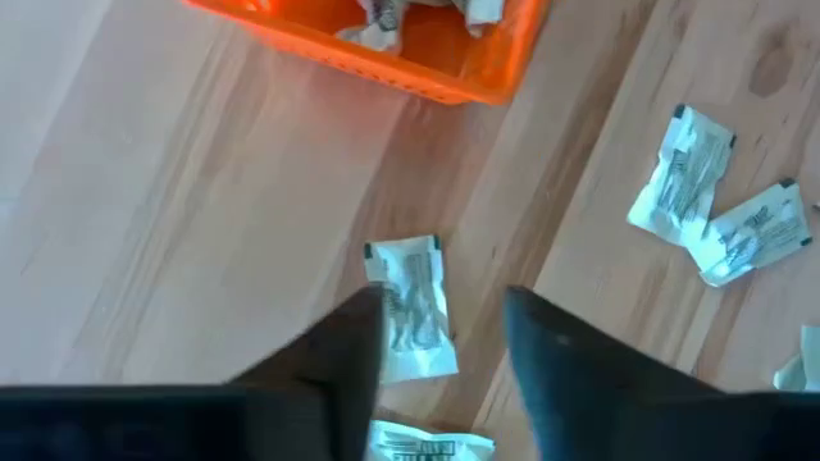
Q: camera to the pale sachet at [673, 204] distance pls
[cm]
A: About 19.4 cm.
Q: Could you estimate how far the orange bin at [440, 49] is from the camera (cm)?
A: Somewhere near 18.7 cm.
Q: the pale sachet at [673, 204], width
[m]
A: 0.031 m, roughly.
